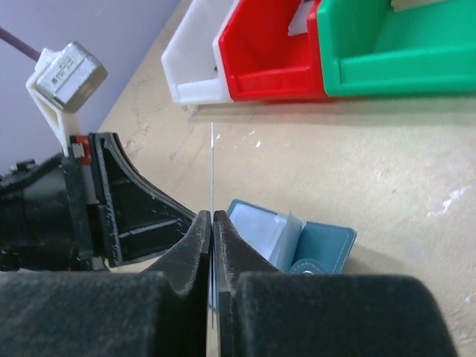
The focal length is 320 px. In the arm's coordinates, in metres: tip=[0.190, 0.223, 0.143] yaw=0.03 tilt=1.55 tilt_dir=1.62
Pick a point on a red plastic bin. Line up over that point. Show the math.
Red plastic bin: pixel (271, 59)
Where the gripper would land: (337, 290)
Offset right in the picture: about -0.005 m
Offset up in the picture: about 0.269 m
Picture right, in the arm's axes = (cos(yaw), sin(yaw)) = (cos(0.03), sin(0.03)) = (1.000, 0.030)
Picture up, in the arm's axes = (-sin(yaw), cos(yaw)) = (-0.030, 1.000)
Move = offset right * picture right + offset up * picture up = -0.005 * (1.000, 0.030) + 0.269 * (-0.030, 1.000) = (-0.013, 0.269) m
New position = tip + move = (0.190, 0.223) + (-0.013, 0.269) = (0.177, 0.492) m
Distance to move = sqrt((-0.013)^2 + 0.269^2) = 0.269 m
Lined up to begin with (within 0.02 m)? 0.269 >= 0.02, so no
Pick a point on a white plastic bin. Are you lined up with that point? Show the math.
White plastic bin: pixel (190, 57)
Where the gripper would land: (337, 290)
Offset right in the picture: about -0.106 m
Offset up in the picture: about 0.335 m
Picture right, in the arm's axes = (cos(yaw), sin(yaw)) = (cos(0.03), sin(0.03)) = (1.000, 0.030)
Picture up, in the arm's axes = (-sin(yaw), cos(yaw)) = (-0.030, 1.000)
Move = offset right * picture right + offset up * picture up = -0.106 * (1.000, 0.030) + 0.335 * (-0.030, 1.000) = (-0.116, 0.332) m
New position = tip + move = (0.190, 0.223) + (-0.116, 0.332) = (0.074, 0.555) m
Distance to move = sqrt((-0.116)^2 + 0.332^2) = 0.352 m
Lined up (within 0.02 m)? 0.352 >= 0.02, so no
